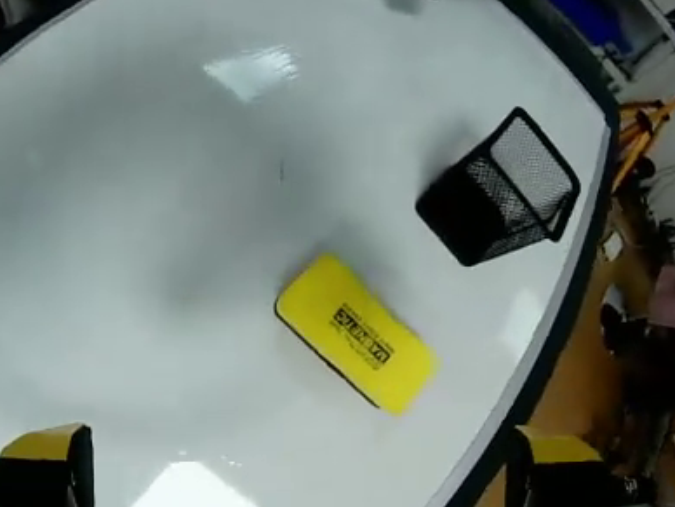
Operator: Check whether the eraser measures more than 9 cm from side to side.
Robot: nope
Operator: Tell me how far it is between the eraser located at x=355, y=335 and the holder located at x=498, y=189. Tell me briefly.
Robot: The distance is about 13 cm.
